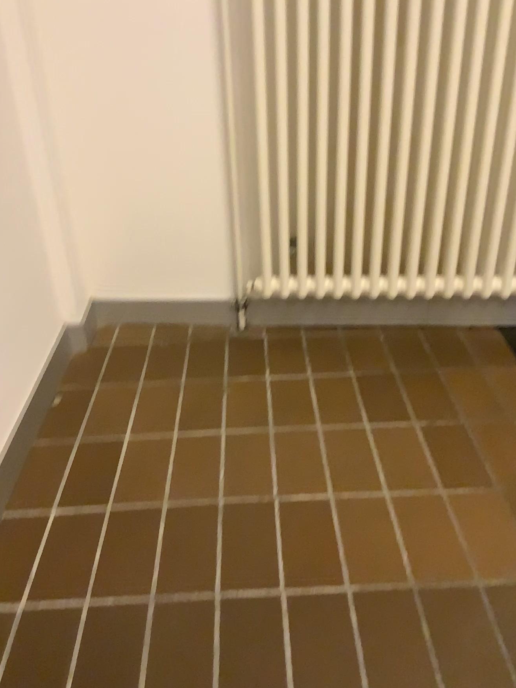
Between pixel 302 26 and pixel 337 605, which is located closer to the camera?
pixel 337 605

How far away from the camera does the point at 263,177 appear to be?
1559mm

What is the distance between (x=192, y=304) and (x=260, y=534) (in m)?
0.85

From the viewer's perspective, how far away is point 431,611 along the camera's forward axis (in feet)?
3.16

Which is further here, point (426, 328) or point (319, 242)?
point (426, 328)

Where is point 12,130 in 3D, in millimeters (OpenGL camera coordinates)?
(-511, 445, -1307)

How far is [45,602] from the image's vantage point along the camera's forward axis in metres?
1.00

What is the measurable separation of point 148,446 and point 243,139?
2.54 ft

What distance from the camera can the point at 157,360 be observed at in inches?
63.5

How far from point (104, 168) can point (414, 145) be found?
0.78 m

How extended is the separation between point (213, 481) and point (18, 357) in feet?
1.58

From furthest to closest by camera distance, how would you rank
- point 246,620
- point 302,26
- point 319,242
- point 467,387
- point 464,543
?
point 319,242
point 467,387
point 302,26
point 464,543
point 246,620

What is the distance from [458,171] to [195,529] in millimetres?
1006

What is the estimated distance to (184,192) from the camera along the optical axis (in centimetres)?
163

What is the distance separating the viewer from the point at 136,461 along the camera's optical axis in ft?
4.22

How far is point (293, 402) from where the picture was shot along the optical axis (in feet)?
4.74

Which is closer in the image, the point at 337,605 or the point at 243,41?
the point at 337,605

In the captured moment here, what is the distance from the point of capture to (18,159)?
52.6 inches

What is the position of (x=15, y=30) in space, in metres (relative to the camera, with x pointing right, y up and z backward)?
(-0.51, 0.67, -1.33)

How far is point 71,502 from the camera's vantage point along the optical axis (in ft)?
3.91

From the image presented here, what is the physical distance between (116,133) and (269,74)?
0.42m

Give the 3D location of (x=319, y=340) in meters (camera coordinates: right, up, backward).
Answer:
(0.17, 0.01, -1.69)

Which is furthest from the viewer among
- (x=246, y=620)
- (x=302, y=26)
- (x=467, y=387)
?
(x=467, y=387)
